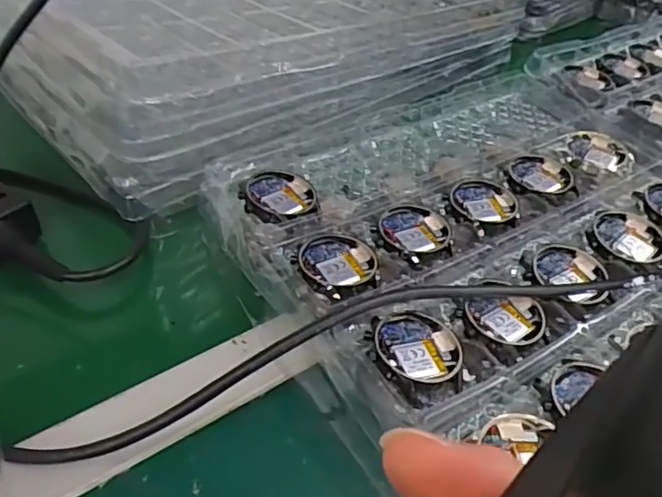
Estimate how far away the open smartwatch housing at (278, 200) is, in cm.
36.6
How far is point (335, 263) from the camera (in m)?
0.325
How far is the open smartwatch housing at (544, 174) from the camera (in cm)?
41.1
